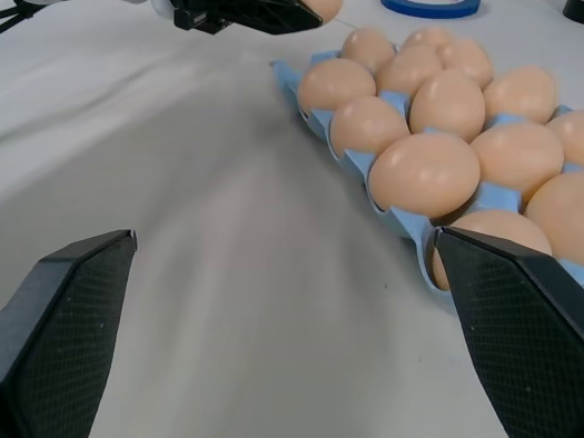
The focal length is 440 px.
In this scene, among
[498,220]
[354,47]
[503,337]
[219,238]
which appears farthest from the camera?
[354,47]

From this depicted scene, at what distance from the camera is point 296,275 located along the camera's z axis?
21.2 cm

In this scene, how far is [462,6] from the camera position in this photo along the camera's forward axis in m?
0.50

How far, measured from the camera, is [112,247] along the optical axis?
3.46 inches

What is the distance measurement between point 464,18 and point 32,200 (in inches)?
18.75

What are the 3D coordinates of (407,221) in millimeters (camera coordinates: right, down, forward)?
(50, 1, 193)

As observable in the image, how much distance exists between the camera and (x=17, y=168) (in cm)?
27.4

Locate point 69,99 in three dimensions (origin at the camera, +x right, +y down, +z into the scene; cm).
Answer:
(-18.0, -9.7, 34.1)

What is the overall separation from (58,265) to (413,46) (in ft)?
1.02

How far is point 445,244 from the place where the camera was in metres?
0.10

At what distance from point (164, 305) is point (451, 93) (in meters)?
0.19

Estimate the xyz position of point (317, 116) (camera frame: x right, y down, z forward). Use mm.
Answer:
(15, -61, 261)

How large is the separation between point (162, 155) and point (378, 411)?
0.665 ft

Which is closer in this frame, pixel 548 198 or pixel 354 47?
pixel 548 198

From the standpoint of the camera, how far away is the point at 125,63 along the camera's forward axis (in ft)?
1.28

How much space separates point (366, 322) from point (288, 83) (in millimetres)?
174

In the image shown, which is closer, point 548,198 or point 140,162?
point 548,198

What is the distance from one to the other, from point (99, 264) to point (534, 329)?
0.245ft

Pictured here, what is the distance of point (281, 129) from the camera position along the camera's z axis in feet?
1.01

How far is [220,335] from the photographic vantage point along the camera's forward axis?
0.19 metres

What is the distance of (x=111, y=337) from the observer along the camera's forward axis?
0.280 feet

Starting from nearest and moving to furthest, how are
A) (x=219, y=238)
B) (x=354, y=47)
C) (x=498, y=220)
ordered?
1. (x=498, y=220)
2. (x=219, y=238)
3. (x=354, y=47)

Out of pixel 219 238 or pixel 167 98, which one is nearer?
pixel 219 238
